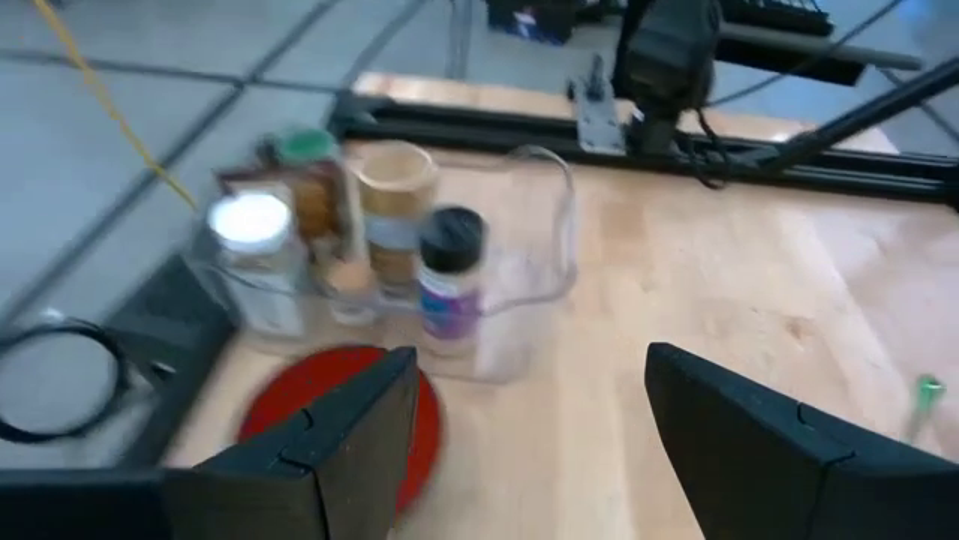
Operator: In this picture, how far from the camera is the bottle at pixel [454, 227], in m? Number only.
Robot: 0.310
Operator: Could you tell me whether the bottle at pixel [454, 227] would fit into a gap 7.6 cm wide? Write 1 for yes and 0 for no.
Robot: 1
